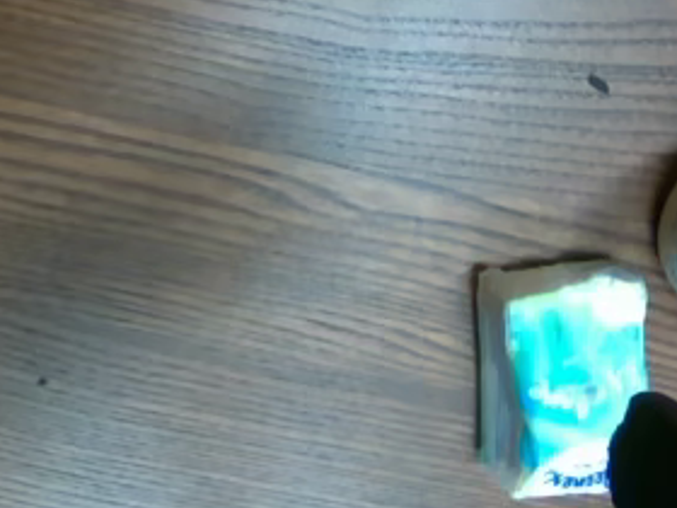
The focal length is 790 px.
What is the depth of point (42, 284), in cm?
27.3
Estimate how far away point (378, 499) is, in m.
0.288
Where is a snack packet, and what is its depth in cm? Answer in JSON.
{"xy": [559, 313], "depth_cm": 24.9}
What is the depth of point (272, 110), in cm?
26.6
